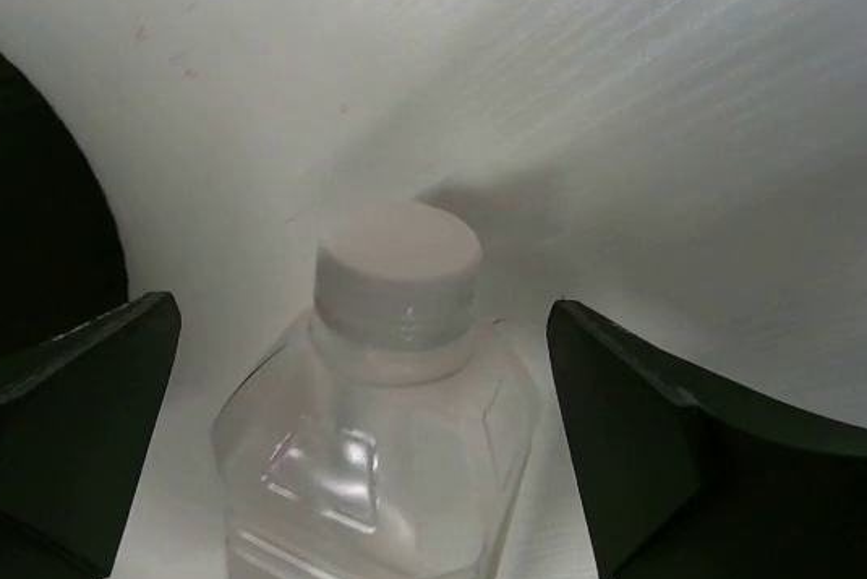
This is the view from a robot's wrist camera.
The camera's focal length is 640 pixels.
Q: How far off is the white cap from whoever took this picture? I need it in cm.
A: around 15.7 centimetres
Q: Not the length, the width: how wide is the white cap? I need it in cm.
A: around 4.2 centimetres
